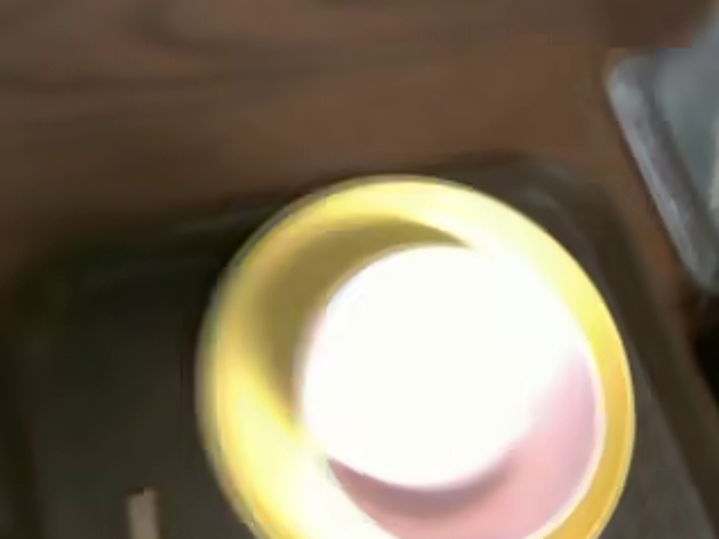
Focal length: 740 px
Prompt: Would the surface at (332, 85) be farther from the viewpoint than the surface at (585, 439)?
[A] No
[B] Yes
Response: B

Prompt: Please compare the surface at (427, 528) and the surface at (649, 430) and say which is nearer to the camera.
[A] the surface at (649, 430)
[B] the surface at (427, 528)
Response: B

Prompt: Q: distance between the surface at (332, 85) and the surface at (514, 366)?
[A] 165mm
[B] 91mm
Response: A

